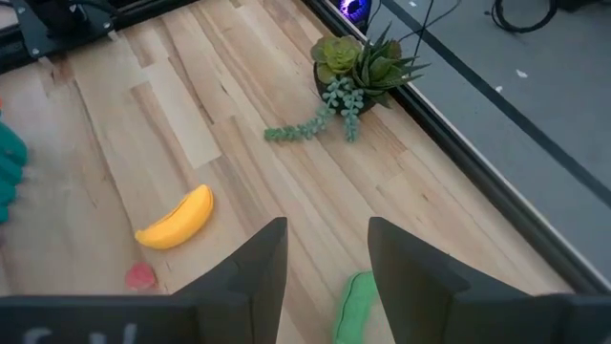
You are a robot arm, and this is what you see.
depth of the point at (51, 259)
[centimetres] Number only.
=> 35.0
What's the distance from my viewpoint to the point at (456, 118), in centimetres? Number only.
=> 148.2
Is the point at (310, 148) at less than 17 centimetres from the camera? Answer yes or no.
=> no
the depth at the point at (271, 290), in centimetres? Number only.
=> 7.5
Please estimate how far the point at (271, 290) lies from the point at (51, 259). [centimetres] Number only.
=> 40.0
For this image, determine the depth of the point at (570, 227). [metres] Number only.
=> 1.253
